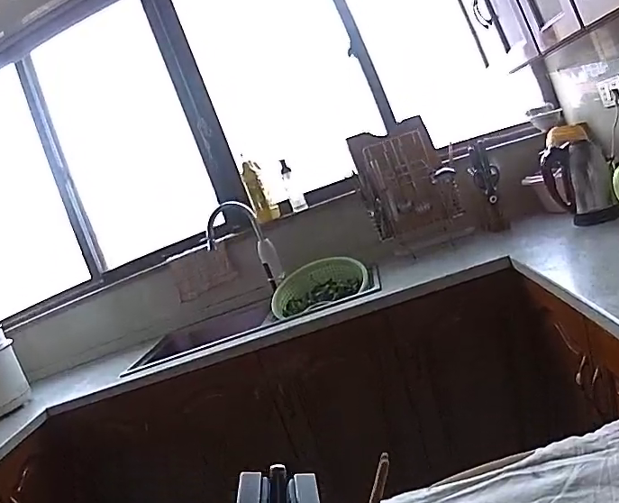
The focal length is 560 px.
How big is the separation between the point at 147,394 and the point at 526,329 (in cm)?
104.4

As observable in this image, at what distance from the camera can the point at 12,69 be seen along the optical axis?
2.15m

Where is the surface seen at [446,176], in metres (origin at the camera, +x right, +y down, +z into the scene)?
(0.426, -0.242, 1.694)

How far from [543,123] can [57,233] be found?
6.560 feet

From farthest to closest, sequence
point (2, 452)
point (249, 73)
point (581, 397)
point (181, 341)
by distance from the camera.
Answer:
point (249, 73)
point (181, 341)
point (2, 452)
point (581, 397)

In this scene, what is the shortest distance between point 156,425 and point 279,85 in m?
1.33

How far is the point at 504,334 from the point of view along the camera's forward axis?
1.35 meters

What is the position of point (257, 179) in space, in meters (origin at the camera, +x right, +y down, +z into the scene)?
(-0.181, -0.254, 1.947)

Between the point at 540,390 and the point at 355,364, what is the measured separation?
501mm

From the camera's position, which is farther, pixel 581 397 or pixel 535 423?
pixel 535 423

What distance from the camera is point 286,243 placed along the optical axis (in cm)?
191.9

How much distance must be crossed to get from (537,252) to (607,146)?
68.9 centimetres

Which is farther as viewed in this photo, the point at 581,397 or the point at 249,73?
the point at 249,73

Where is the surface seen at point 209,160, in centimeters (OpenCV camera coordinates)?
(-38.3, -35.9, 213.0)

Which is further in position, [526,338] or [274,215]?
[274,215]

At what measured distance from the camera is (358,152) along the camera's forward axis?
180.6cm

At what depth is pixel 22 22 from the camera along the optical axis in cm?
206.5

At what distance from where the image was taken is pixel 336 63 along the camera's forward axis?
2061mm

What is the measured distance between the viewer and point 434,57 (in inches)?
79.54

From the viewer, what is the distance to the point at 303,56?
2070 millimetres

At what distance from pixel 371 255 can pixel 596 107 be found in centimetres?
93.8

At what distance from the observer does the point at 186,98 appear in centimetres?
211.5

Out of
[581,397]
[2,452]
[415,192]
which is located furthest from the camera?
[415,192]
